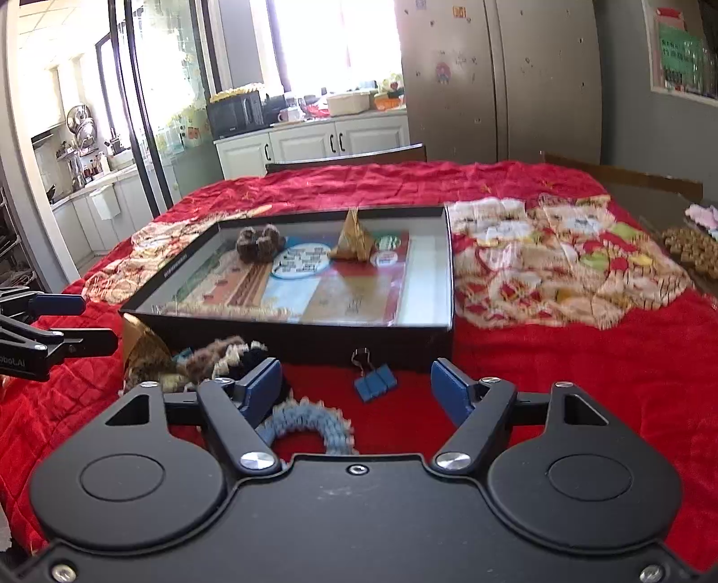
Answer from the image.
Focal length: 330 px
**what is distance of pixel (75, 203) to the camera
Answer in metres.**
2.637 m

**Verify: pixel (439, 264) has smaller depth from the camera than pixel (537, 382).**
no

**From where this photo was taken, how far away is pixel (479, 378) in metres?**
0.215 m

**Could you check if pixel (262, 74) is closer to the camera than 4 m?**
yes

**In the actual world, pixel (479, 378) is how far from pixel (626, 233) in metres?**
0.327 m

**How far does the camera sit from pixel (265, 277) in metres?**
0.364 m

**distance pixel (265, 277) and pixel (439, 264)
Answer in metres.**
0.188 m

